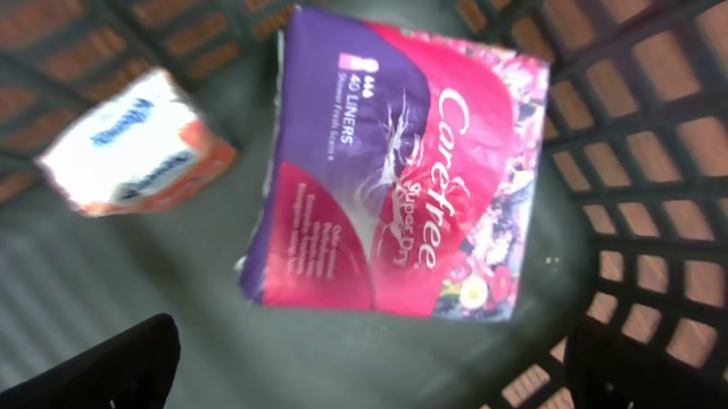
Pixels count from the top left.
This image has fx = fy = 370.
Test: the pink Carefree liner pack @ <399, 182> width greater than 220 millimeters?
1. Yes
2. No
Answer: 2
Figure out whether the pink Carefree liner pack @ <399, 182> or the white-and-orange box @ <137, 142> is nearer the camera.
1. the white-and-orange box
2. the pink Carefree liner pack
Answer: 1
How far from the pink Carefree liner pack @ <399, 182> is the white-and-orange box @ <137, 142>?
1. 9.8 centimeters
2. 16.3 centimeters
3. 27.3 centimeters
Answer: 1
